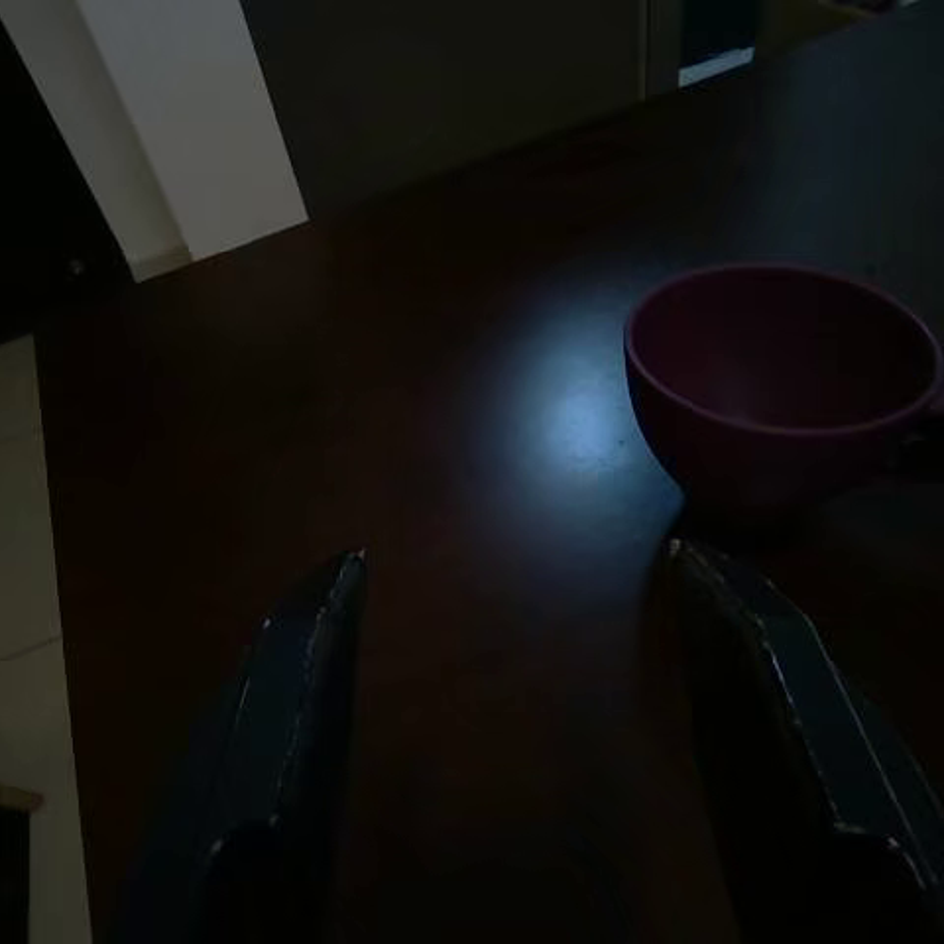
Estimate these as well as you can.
Q: Estimate the cup at column 781, row 374's real width, not how big it looks in the image. Give it in mm.
A: about 92 mm
